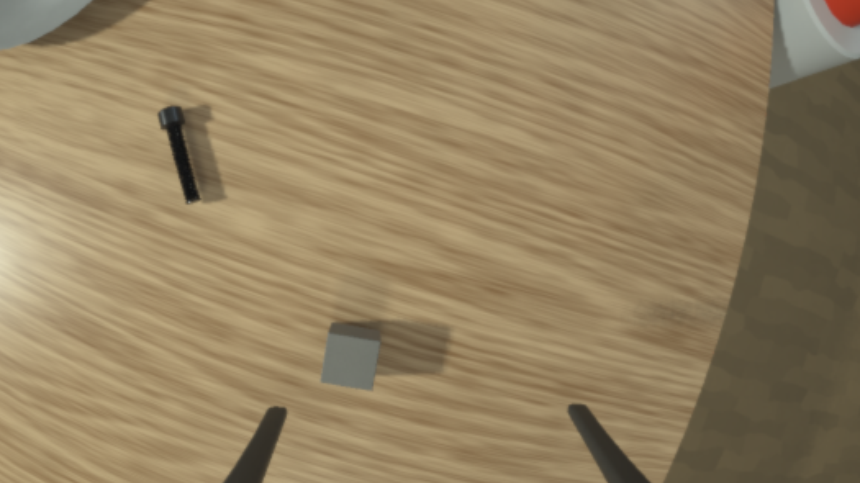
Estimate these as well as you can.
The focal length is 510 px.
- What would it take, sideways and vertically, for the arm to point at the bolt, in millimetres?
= 110 left; 70 up
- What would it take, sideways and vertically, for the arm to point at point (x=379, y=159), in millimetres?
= 17 left; 64 up
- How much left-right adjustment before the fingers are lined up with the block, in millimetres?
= 28 left
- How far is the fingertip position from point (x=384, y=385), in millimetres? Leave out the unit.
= 104
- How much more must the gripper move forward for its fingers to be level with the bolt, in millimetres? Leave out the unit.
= 100
